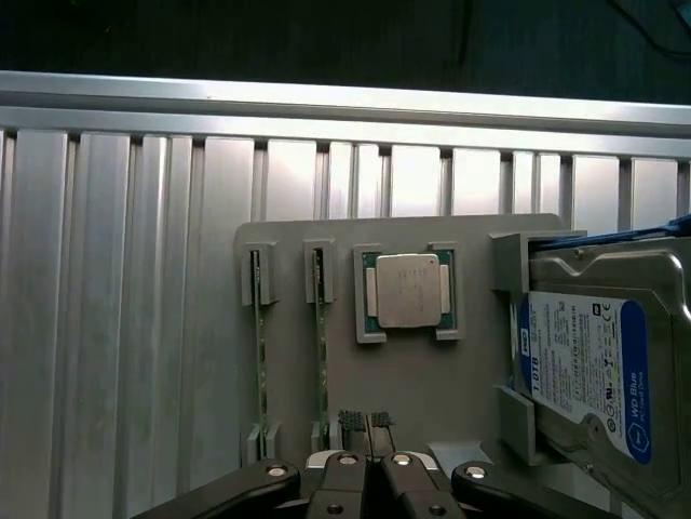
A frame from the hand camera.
From the viewpoint of this photo, the surface at [138, 213] is 0.27 m away.
The surface at [477, 128] appears at a camera distance of 0.28 m.
Taking depth into account, the surface at [672, 81] and the surface at [194, 62] are 1.32 m apart.
Out of the surface at [367, 270] and the surface at [672, 81], the one further from the camera is the surface at [672, 81].
